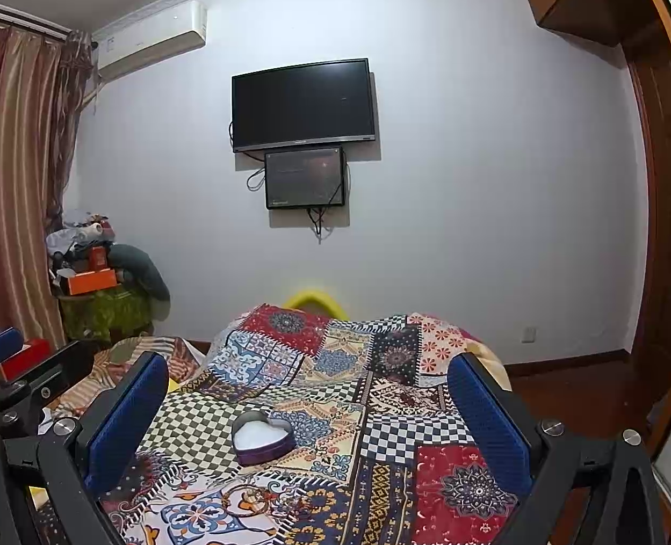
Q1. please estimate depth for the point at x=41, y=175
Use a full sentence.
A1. Measured from the camera, the point at x=41, y=175 is 1.396m away.

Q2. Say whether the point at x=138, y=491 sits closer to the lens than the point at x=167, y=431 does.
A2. Yes.

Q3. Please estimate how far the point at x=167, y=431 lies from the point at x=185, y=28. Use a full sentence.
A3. The Euclidean distance from the point at x=167, y=431 to the point at x=185, y=28 measures 1.987m.

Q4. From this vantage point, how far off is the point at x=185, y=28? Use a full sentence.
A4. From the lens, the point at x=185, y=28 is about 1.374m away.

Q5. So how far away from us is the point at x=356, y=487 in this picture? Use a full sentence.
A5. The distance from the camera to the point at x=356, y=487 is 0.361m.

